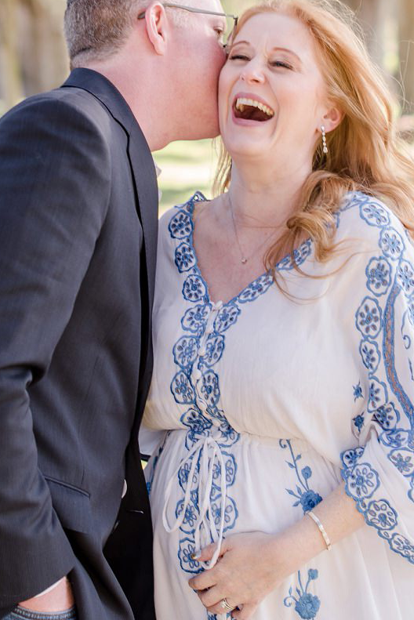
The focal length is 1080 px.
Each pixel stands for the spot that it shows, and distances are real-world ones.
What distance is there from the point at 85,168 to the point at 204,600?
1.20 metres

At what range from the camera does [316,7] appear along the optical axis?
9.79 ft

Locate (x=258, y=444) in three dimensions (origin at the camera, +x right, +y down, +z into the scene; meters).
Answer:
(0.13, 0.34, 2.79)

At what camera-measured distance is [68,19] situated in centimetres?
274

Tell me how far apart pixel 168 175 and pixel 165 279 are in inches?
778

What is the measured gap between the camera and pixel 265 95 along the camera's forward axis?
2843 millimetres

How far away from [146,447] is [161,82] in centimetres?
107

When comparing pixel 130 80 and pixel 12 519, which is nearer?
pixel 12 519

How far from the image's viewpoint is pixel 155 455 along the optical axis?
306 centimetres

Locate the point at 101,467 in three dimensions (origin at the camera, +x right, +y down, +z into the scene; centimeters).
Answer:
(-23, 35, 242)

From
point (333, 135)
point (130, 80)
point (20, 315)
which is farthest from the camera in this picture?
point (333, 135)

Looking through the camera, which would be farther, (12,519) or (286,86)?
(286,86)

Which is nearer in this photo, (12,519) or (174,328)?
(12,519)

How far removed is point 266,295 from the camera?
9.10ft

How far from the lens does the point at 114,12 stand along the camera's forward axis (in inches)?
103

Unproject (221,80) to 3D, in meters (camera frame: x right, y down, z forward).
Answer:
(0.04, -0.62, 2.86)

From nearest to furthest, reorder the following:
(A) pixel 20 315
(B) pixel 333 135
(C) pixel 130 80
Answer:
(A) pixel 20 315 → (C) pixel 130 80 → (B) pixel 333 135

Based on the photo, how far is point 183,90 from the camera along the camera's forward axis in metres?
2.75

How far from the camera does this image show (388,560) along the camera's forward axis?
278cm

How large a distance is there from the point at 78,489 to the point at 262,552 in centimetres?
57

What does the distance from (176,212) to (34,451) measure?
1.25m

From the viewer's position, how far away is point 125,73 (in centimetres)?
260

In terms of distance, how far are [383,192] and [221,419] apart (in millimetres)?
818
